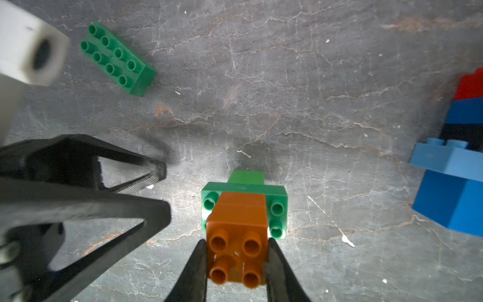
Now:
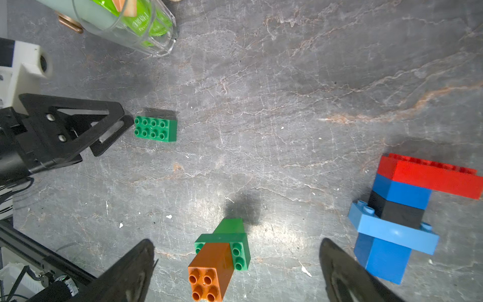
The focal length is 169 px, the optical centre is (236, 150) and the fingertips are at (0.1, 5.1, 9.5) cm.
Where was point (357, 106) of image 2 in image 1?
[436, 5]
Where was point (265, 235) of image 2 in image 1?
[295, 199]
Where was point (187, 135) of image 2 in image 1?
[179, 58]
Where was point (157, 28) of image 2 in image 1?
out of view
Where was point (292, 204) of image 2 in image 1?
[335, 153]
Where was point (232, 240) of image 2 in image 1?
[266, 192]
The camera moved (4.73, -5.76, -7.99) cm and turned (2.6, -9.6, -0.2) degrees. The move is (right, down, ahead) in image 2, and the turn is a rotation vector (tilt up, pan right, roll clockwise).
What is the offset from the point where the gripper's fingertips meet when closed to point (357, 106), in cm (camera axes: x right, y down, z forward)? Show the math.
In image 1: (436, 5)
Lens distortion: small
Without the rotation = (436, 5) rotated by (-2.6, 9.6, 0.2) degrees = (510, -16)
Shift in x = 510 - 357 = 153 px
Pixels from centre = 510 - 236 = 274 px
Depth = (focal length * move right - pixels from centre * move ahead) / shift = (169 * 4.73 - 274 * (-7.99)) / 153 = (799.37 - (-2189.26)) / 153 = 2988.63 / 153 = 19.5 cm
Right of the camera ~ 13.9 cm
Down from the camera ~ -4.7 cm
Offset = (right, down, depth) - fingertips = (13.9, -4.7, 19.5) - (0.1, 5.1, 9.5) = (13.8, -9.8, 10.0) cm
Between the fingers? no
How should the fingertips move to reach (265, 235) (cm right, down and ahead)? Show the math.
In image 1: (295, 199)
Lens distortion: small
Without the rotation = (295, 199) rotated by (-2.6, 9.6, 0.2) degrees = (330, 212)
Shift in x = 330 - 265 = 65 px
Pixels from centre = 330 - 236 = 94 px
Depth = (focal length * move right - pixels from centre * move ahead) / shift = (169 * 4.73 - 94 * (-7.99)) / 65 = (799.37 - (-751.06)) / 65 = 1550.43 / 65 = 23.9 cm
Right of the camera ~ 4.1 cm
Down from the camera ~ 11.2 cm
Offset = (right, down, depth) - fingertips = (4.1, 11.2, 23.9) - (0.1, 5.1, 9.5) = (4.0, 6.1, 14.4) cm
Between the fingers? no
